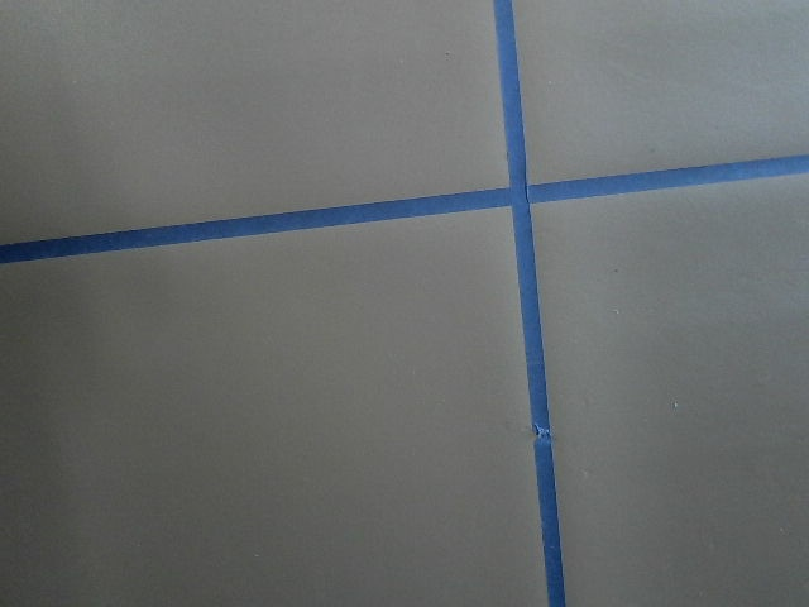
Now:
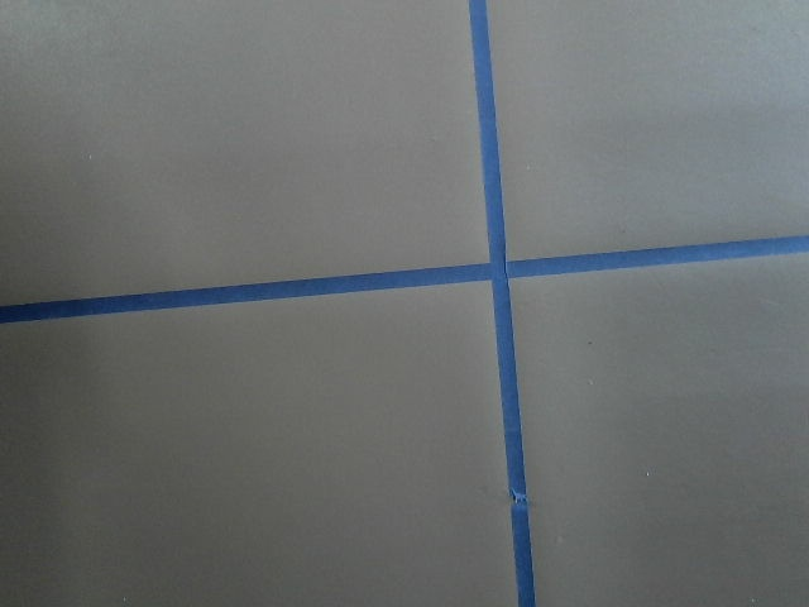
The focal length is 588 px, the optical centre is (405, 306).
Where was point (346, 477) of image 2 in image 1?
[363, 417]
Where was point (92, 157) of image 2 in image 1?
[77, 81]
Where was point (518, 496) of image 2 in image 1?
[542, 431]
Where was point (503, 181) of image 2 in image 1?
[523, 97]
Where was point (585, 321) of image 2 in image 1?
[611, 248]
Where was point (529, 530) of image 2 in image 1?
[553, 466]
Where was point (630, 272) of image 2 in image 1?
[658, 194]
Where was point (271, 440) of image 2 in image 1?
[282, 381]
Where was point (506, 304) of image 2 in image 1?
[527, 231]
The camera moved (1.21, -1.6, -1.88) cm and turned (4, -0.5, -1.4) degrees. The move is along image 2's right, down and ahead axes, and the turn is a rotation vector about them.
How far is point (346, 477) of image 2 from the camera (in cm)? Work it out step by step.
Match in image 1: (363, 417)
Lens distortion: small
Corrected for the turn = (363, 417) rotated by (-4, 0.5, 1.4) degrees = (364, 459)
Shift in x = 364 - 346 = 18 px
Pixels from centre = 364 - 405 = -41 px
Depth = (focal length * move right - pixels from centre * move ahead) / shift = (588 * 1.21 - (-41) * (-1.88)) / 18 = (711.48 - 77.08) / 18 = 634.4 / 18 = 35.2 cm
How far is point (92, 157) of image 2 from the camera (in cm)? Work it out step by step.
Match in image 1: (77, 81)
Lens distortion: small
Corrected for the turn = (77, 81) rotated by (-4, 0.5, 1.4) degrees = (96, 120)
Shift in y = 120 - 157 = -37 px
Pixels from centre = 120 - 306 = -186 px
Depth = (focal length * move down - pixels from centre * move ahead) / shift = (588 * (-1.6) - (-186) * (-1.88)) / (-37) = (-940.8 - 349.68) / (-37) = -1290.48 / (-37) = 34.9 cm
